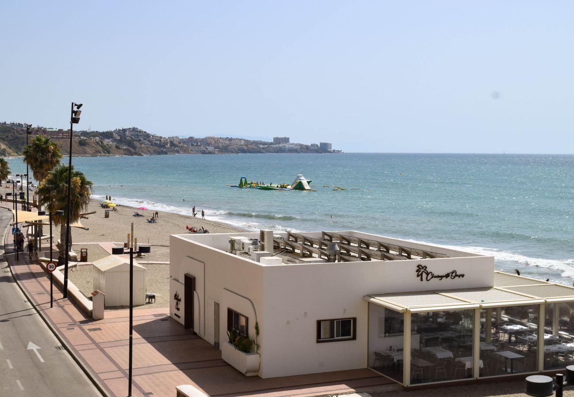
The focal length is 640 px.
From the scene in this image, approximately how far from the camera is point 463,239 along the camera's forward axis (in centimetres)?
5969

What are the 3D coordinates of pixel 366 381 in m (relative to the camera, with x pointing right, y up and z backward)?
(2.17, -5.00, -17.30)

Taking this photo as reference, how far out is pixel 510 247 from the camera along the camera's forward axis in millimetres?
54594

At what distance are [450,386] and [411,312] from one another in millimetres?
2431

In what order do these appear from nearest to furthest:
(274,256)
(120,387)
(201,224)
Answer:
(120,387)
(274,256)
(201,224)

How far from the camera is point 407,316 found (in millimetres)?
16812

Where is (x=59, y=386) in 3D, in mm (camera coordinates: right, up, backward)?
(-6024, -4982, -16844)

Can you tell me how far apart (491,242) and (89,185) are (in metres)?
37.0

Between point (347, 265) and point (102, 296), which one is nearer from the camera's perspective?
point (347, 265)

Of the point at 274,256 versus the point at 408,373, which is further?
the point at 274,256

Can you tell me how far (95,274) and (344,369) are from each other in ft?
46.4

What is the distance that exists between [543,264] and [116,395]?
37224mm

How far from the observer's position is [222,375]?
17.8 metres

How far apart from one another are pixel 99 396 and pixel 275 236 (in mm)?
10088

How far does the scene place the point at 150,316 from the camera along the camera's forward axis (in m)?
24.8

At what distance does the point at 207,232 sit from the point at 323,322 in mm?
37188

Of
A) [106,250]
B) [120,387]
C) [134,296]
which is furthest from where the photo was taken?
[106,250]

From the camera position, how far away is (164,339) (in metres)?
21.4

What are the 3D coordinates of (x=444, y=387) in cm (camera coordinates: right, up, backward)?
(426, -510, -1716)

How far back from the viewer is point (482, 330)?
17.5 m

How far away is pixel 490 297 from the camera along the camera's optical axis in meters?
18.3

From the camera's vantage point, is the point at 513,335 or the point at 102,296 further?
the point at 102,296

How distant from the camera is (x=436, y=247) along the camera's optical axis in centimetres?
2169
